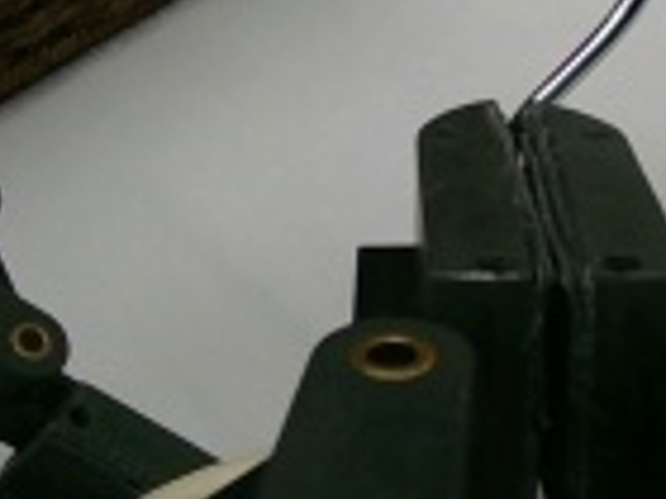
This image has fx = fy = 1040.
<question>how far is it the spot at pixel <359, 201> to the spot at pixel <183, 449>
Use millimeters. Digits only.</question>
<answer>150</answer>
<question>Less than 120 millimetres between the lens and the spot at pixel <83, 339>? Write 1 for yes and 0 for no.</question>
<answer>0</answer>
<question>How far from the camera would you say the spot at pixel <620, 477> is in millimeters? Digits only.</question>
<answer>82</answer>
